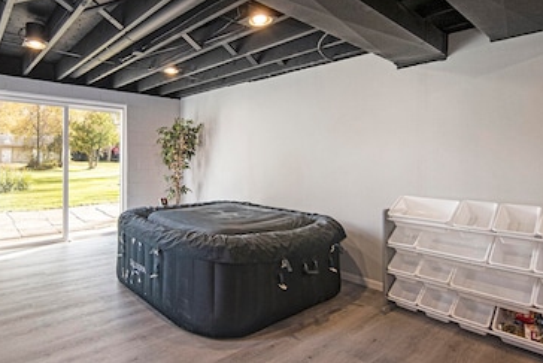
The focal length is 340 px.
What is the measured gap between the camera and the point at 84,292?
297cm

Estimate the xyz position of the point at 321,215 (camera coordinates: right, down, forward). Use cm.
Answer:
(44, 34, 375)

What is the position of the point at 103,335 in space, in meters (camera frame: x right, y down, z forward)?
(-1.25, 1.13, 2.33)

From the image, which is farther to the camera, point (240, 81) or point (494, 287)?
point (240, 81)

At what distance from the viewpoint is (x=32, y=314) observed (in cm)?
246

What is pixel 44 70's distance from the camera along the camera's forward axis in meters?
4.04

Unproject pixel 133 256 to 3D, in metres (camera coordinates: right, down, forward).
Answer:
(-1.34, 0.71, 3.04)

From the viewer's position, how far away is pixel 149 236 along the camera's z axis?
2804 mm

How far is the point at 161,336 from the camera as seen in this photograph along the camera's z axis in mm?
2429

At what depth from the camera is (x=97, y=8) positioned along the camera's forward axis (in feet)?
7.80

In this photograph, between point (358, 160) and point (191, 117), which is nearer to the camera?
point (358, 160)

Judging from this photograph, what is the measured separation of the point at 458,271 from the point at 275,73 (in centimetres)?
286

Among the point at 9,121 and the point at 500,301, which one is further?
the point at 9,121

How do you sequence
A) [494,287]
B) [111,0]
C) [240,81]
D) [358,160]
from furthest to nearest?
1. [240,81]
2. [358,160]
3. [494,287]
4. [111,0]

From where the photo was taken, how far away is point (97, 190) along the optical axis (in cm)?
506

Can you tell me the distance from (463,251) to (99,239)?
14.4ft

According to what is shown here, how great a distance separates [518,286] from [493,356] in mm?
547

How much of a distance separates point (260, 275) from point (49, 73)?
13.3 feet

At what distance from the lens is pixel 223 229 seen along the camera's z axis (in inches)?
116

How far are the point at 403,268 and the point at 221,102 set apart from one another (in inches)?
131

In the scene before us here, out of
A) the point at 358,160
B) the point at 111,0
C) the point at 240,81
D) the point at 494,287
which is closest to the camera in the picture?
the point at 111,0

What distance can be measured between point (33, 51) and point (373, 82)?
3991 mm

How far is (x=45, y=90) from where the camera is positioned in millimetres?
4105
